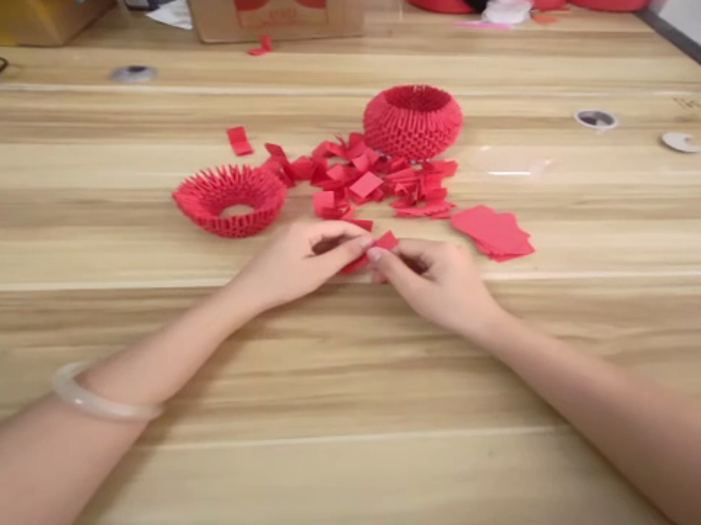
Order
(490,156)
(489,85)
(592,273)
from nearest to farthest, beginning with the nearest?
(592,273)
(490,156)
(489,85)

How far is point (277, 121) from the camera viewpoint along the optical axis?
522 mm

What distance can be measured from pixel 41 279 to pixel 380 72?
0.52m

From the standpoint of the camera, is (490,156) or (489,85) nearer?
(490,156)

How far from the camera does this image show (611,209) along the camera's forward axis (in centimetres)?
43.3

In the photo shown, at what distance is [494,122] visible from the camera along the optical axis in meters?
0.53

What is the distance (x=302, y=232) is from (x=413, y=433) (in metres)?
0.19

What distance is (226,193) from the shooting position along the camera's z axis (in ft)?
1.42

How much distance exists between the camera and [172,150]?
49.2 cm

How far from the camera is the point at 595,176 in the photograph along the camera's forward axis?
462 mm

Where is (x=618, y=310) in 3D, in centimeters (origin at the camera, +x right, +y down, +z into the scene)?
(21.8, 5.1, 36.7)

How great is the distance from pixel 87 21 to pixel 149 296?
69.3 cm

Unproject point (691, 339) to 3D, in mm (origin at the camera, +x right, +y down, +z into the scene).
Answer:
(264, 77, 350)

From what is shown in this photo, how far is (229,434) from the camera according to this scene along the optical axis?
1.058ft

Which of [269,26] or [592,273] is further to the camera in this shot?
[269,26]

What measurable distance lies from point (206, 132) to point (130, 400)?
1.222 ft

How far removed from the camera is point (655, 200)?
0.44m

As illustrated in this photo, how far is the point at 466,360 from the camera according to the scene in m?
0.34

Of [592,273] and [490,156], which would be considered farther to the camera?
[490,156]

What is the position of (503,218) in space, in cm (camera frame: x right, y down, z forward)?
(14.9, -5.7, 42.6)

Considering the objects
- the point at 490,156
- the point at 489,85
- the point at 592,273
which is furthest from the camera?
the point at 489,85

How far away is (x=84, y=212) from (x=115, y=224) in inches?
1.55

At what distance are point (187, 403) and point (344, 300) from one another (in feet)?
0.45
